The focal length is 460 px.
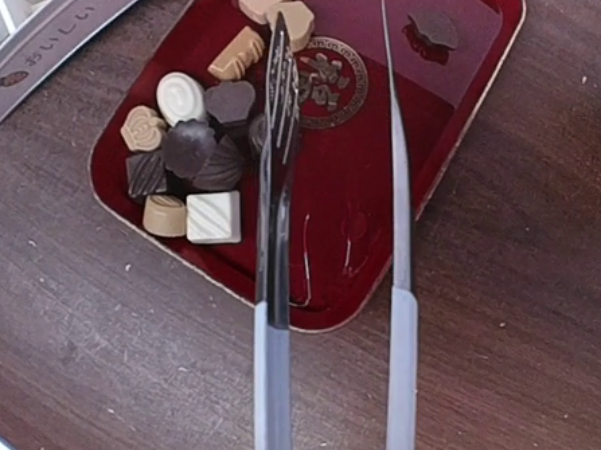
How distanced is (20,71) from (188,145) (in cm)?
12.0

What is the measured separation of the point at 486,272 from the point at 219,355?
15.1 cm

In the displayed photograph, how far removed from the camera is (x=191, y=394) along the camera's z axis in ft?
0.777

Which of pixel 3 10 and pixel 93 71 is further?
pixel 93 71

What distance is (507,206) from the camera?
235mm

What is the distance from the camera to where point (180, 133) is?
22.6 centimetres

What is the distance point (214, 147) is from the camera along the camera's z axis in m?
0.225

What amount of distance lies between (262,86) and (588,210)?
20.1 cm

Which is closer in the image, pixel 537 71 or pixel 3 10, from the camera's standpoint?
pixel 3 10

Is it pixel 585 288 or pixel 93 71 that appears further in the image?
pixel 93 71

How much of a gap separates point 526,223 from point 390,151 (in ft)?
0.285

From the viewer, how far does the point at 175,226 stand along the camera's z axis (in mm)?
223

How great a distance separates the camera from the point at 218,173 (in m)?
0.219

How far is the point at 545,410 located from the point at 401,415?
0.643ft

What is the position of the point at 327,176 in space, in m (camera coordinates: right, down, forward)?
(0.014, -0.025, 0.240)

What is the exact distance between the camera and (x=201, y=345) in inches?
9.39

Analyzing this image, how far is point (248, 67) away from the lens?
24.2cm

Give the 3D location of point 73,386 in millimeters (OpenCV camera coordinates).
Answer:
(-138, 96, 241)

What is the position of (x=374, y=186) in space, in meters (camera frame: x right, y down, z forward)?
(0.039, -0.021, 0.238)

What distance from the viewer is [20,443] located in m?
0.240

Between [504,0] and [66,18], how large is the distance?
0.252 m
